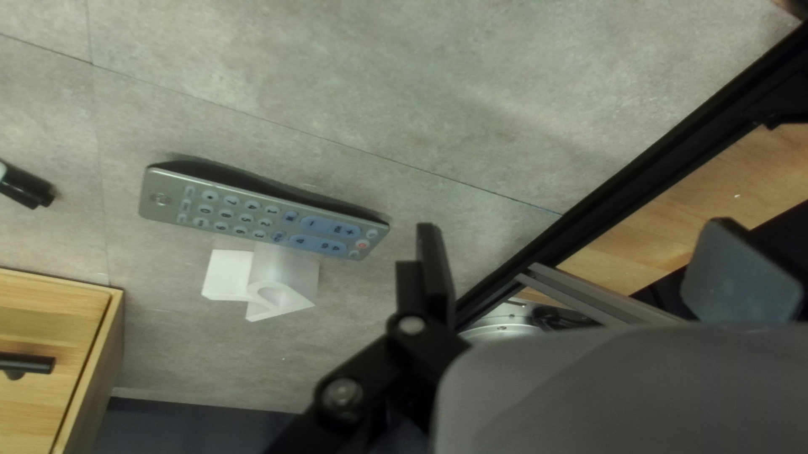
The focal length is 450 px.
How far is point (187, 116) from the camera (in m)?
0.251
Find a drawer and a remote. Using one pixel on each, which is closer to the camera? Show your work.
Drawer: at (60, 314), depth ≈ 36.9 cm
Remote: at (203, 196), depth ≈ 26.5 cm
Comparison: 26.5 < 36.9
Answer: remote
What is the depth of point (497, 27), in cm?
21.1
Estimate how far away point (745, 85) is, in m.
0.234
